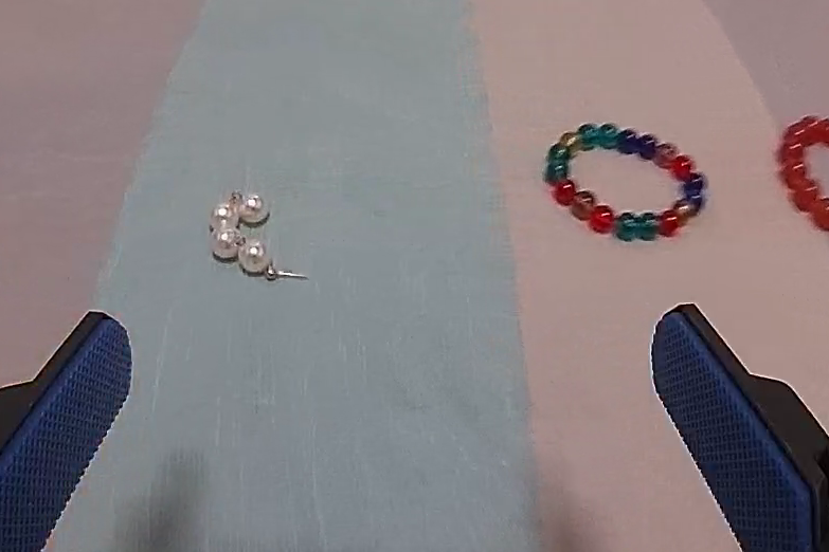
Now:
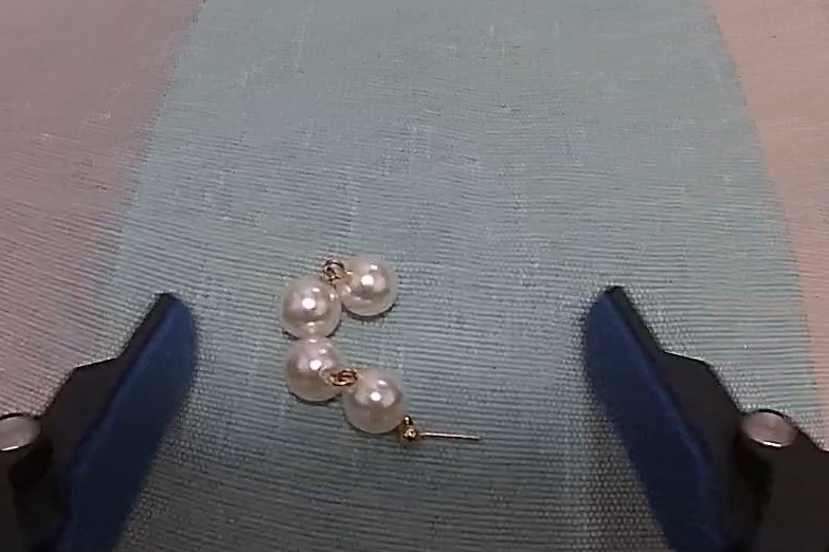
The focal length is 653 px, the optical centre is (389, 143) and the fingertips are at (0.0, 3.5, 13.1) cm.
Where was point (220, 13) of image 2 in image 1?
[181, 81]
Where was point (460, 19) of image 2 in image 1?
[321, 80]
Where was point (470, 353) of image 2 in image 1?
[306, 237]
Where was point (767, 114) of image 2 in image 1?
[504, 121]
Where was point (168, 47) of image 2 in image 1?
[151, 101]
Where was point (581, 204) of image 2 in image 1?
[375, 169]
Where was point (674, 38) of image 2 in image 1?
[454, 82]
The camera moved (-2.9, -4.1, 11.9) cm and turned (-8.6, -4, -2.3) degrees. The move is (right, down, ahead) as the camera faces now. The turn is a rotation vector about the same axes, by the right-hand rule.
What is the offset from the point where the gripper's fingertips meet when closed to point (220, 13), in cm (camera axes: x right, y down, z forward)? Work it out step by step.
Same point in image 1: (181, 81)
Lens distortion: small
Without the rotation = (181, 81) rotated by (8.6, 4, 2.3) degrees = (230, -25)
Parallax in y = -25 - 13 = -38 px
Pixels from centre = -25 - 143 = -168 px
Depth = (focal length * move down - pixels from centre * move ahead) / parallax = (653 * (-4.1) - (-168) * 11.9) / (-38) = (-2677.3 - (-1999.2)) / (-38) = -678.1 / (-38) = 17.8 cm
Right of the camera ≈ -4.8 cm
Down from the camera ≈ -3.7 cm
From the fingertips = (right, down, depth) - fingertips = (-4.8, -3.7, 17.8) - (0.0, 3.5, 13.1) = (-4.8, -7.2, 4.7) cm
Is that point where the fingertips would close? no
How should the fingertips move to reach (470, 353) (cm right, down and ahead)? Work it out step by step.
Same point in image 1: (306, 237)
Lens distortion: small
Without the rotation = (306, 237) rotated by (8.6, 4, 2.3) degrees = (351, 136)
Parallax in y = 136 - 353 = -217 px
Pixels from centre = 136 - 143 = -7 px
Depth = (focal length * move down - pixels from centre * move ahead) / parallax = (653 * (-4.1) - (-7) * 11.9) / (-217) = (-2677.3 - (-83.3)) / (-217) = -2594 / (-217) = 12.0 cm
Right of the camera ≈ 1.6 cm
Down from the camera ≈ 4.0 cm
From the fingertips = (right, down, depth) - fingertips = (1.6, 4.0, 12.0) - (0.0, 3.5, 13.1) = (1.6, 0.5, -1.1) cm
Is that point where the fingertips would close? yes
